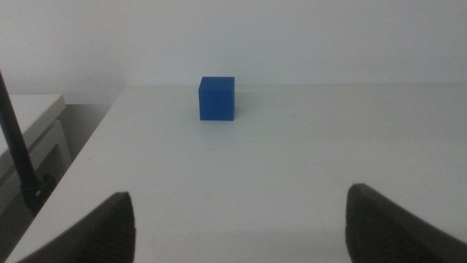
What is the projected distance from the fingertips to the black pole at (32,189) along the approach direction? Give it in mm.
299
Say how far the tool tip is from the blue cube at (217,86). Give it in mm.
407
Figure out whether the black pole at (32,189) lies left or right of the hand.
left
